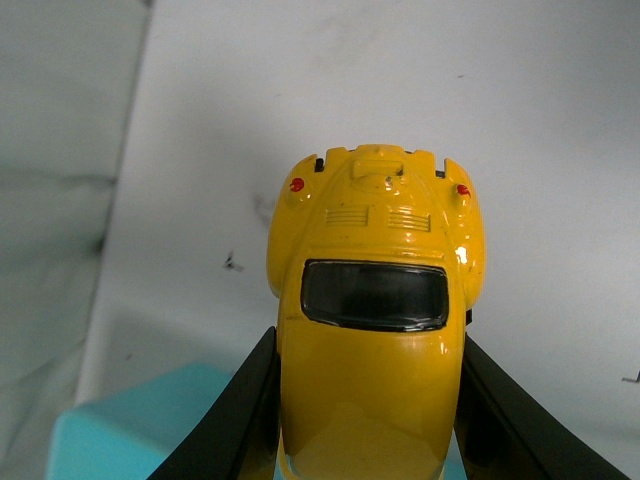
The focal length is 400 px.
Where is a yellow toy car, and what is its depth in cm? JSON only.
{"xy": [376, 252], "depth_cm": 7.6}
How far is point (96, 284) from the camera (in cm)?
33.1
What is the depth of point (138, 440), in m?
0.200
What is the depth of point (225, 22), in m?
0.292
